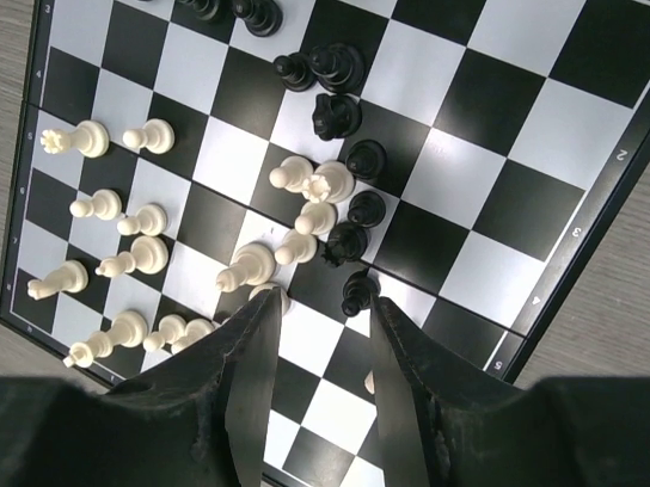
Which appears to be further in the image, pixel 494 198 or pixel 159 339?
pixel 159 339

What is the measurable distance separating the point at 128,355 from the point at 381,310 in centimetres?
19.3

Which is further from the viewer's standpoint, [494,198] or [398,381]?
[494,198]

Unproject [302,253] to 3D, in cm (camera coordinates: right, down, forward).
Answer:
(-1.0, 0.4, 20.4)

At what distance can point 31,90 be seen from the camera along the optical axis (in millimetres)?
241

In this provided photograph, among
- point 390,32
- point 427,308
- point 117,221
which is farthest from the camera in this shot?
point 117,221

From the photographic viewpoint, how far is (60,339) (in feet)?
0.906

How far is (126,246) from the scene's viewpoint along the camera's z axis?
0.245m

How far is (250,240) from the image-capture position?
22.1 centimetres

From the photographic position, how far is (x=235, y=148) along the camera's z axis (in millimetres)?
212

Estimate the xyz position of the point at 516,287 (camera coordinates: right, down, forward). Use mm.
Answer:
(78, 18, 189)

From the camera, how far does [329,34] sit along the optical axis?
18.8cm

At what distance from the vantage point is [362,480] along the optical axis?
235mm

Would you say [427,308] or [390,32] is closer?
[390,32]

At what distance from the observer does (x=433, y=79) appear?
0.180 m

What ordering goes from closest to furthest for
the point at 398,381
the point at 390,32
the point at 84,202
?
1. the point at 398,381
2. the point at 390,32
3. the point at 84,202

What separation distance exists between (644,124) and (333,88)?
0.373ft

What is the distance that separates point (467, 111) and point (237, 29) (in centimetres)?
10.3

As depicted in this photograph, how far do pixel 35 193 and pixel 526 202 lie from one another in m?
0.249

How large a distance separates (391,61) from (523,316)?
117 millimetres

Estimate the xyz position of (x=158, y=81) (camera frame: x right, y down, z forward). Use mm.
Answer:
(-77, -75, 217)

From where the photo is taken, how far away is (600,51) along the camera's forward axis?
0.161 meters

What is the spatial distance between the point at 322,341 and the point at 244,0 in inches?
5.83
